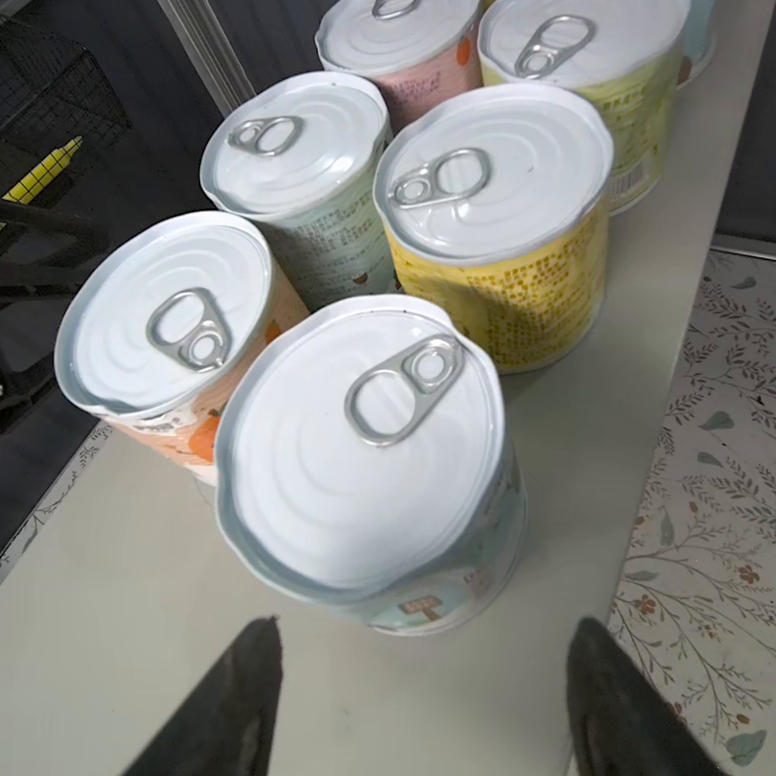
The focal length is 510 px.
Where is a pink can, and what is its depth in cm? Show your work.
Location: (398, 35)
Edges: (352, 73), (480, 3)
Size in the image = √((480 - 352)² + (73 - 3)²) = 146 px
Physical size ≈ 6.0 cm
Distance = focal length × physical size / size in the image = 510 × 6.0 / 146 = 21.0 cm
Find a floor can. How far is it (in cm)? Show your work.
Location: (372, 499)
Edges: (217, 506), (509, 438)
Size in the image = √((509 - 217)² + (506 - 438)²) = 300 px
Physical size ≈ 7.1 cm
Distance = focal length × physical size / size in the image = 510 × 7.1 / 300 = 12.1 cm
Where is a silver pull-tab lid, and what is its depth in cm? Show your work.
Location: (428, 363)
Edges: (357, 434), (449, 335)
Size in the image = √((449 - 357)² + (434 - 335)²) = 135 px
Physical size ≈ 3.3 cm
Distance = focal length × physical size / size in the image = 510 × 3.3 / 135 = 12.5 cm
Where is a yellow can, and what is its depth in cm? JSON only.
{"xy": [493, 176], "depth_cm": 16.0}
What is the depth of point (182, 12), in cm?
71.2
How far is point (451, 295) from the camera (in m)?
0.16
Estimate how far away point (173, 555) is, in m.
0.19
